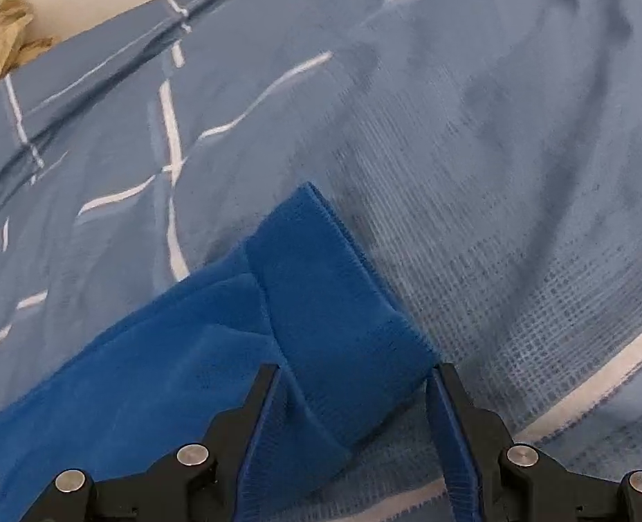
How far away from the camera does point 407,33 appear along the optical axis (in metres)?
0.238

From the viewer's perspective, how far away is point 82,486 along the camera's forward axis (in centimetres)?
6.5

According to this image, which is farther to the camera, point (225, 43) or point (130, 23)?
point (130, 23)

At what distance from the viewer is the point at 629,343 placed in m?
0.089

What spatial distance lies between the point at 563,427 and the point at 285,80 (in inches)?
11.03

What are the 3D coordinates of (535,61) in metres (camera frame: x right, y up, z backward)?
(0.102, 0.097, -0.171)

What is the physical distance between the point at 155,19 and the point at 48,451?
0.723 m

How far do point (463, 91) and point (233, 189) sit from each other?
0.134 meters

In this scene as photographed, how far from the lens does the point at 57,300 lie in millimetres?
267

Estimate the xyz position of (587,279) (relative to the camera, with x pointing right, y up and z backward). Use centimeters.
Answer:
(7.6, -0.5, -10.5)

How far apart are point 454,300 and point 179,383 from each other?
0.342ft

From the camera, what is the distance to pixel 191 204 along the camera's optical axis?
256 mm

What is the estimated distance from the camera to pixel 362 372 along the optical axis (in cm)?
12.1

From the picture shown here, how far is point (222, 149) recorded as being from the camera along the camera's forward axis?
0.277 meters

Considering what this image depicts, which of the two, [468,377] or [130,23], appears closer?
[468,377]

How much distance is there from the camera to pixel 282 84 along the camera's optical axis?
288mm

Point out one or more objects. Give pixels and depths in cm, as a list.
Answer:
- ribbed-looking cuff [343, 322]: 13.1 cm

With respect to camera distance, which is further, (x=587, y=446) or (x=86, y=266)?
(x=86, y=266)
